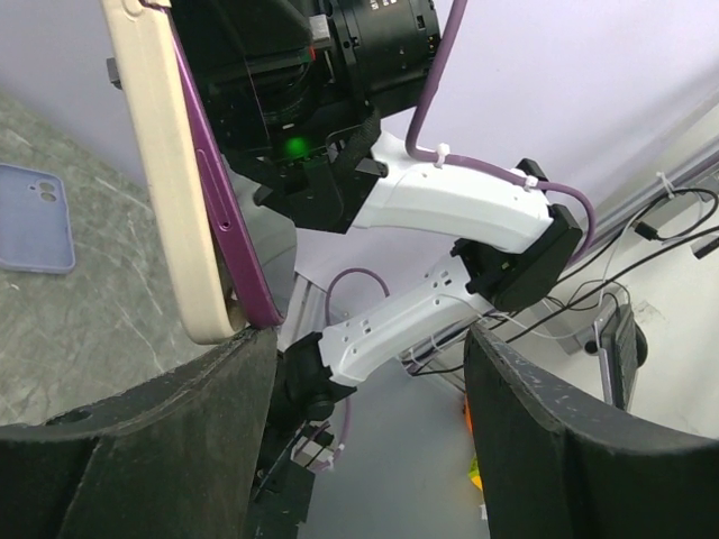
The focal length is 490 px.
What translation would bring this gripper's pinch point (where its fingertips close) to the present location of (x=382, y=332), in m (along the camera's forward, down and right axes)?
(0.373, 0.050, 0.022)

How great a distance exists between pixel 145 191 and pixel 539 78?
60.5 centimetres

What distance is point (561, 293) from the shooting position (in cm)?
82.2

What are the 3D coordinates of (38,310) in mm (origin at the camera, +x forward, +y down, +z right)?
(532, 44, -340)

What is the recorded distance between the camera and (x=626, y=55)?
65.3cm

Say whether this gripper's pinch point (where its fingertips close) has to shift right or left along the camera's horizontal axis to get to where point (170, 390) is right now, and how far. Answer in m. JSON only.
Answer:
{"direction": "left", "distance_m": 0.038}

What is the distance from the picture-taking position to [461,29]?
64.4 cm

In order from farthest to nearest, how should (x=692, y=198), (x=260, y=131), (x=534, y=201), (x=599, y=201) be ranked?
(x=599, y=201), (x=692, y=198), (x=534, y=201), (x=260, y=131)

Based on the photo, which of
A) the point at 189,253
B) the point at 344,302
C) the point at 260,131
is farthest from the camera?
the point at 344,302

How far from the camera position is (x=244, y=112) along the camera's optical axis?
0.26 meters

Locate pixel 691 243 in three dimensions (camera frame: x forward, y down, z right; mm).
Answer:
(583, -33, 419)

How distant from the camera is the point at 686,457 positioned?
0.133 feet

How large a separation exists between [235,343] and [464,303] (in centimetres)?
38.6

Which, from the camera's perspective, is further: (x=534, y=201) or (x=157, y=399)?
(x=534, y=201)

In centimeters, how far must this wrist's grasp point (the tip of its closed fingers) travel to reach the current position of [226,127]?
16.6

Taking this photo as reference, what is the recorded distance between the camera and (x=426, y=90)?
28.3cm

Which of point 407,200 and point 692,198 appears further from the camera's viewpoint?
point 692,198

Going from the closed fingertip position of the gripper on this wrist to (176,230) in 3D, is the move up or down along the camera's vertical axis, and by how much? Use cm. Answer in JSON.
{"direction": "up", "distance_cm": 2.7}

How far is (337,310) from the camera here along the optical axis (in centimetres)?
89.9

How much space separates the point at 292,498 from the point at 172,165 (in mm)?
574

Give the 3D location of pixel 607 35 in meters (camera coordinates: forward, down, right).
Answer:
(0.639, -0.320, 0.338)

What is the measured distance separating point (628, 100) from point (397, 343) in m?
0.51

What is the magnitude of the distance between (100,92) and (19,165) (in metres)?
0.16

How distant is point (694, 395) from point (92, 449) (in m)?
1.50

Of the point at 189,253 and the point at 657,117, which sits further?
the point at 657,117

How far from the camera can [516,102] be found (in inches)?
27.56

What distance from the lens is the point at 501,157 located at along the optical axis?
75.2cm
